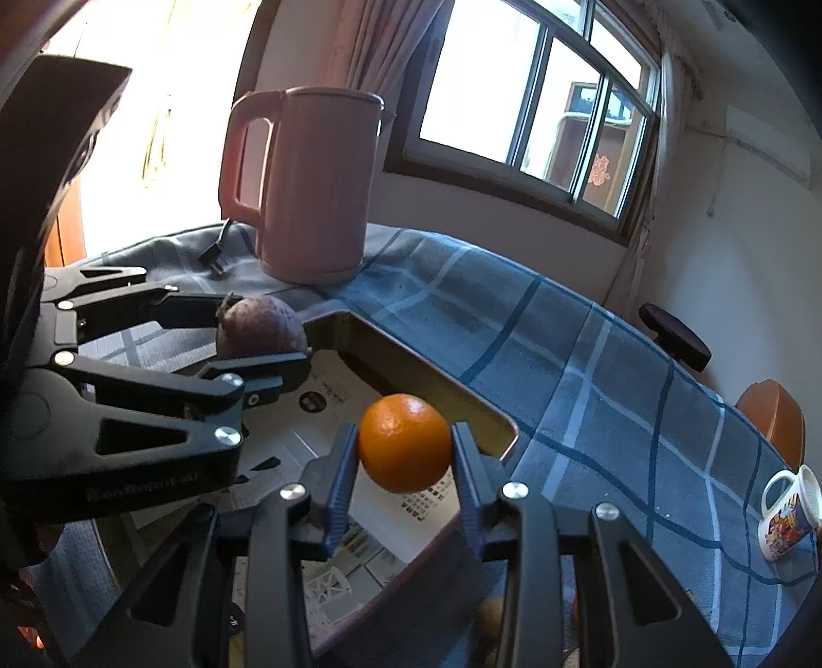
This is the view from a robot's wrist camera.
Which of the purple fruit at pixel (261,326) or the small orange at pixel (404,441) would come nearer the other if slid leftward in the camera's view?
A) the small orange B) the purple fruit
Answer:
A
To get the purple fruit at pixel (261,326) more centred, should the arm rotate the camera a bit right?
A) yes B) no
Answer:
B
Under the convention that brightness falls off with distance from the lens in a depth image, which object shows up more brightly, the pink jug or the small orange at pixel (404,441)?
A) the small orange B) the pink jug
Answer:
A
